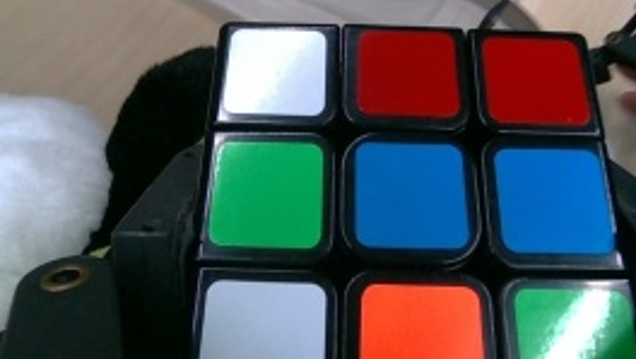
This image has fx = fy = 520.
[request] Find which of the box @ [10, 18] and the cube @ [408, 225] lies farther from the camera.
[reply] box
[request] Between the cube @ [408, 225] and the box @ [10, 18], what's the distance? Give it in millimetres. Digits only.
[reply] 285
[request] Tell me the distance from the viewpoint to the point at [357, 80]. Give it in millimetres. Digits only.
[reply] 85
[request] I'd like the distance from the camera to the point at [360, 181]. Give it in millimetres. Digits only.
[reply] 79
